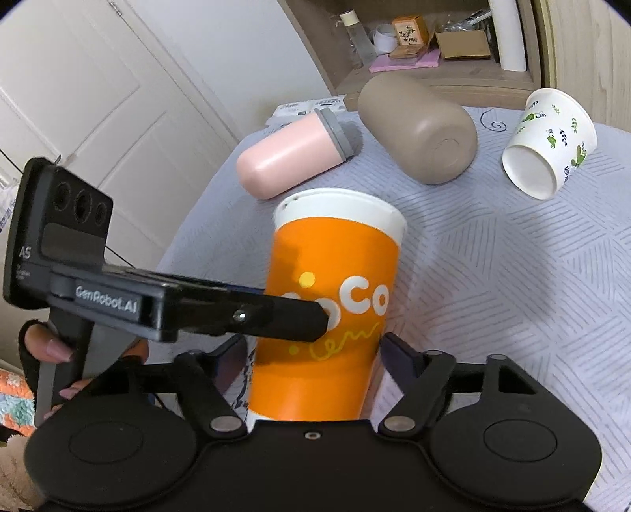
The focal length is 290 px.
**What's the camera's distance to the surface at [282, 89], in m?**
about 1.062 metres

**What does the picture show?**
A black gripper holds an orange and white cup over a table with a pale patterned cloth, where two tumblers and a small patterned paper cup lie on their sides, while a second black device held by a hand reaches in from the left.

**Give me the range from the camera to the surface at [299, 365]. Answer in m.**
about 0.119 metres

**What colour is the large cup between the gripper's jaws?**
Orange with a white rim

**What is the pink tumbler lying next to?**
A beige-brown tumbler

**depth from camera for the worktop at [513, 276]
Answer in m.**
about 0.165 metres

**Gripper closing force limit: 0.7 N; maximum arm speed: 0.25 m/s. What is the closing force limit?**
The gripper's closing force limit is 0.7 N.

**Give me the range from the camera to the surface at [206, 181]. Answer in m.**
about 1.342 metres

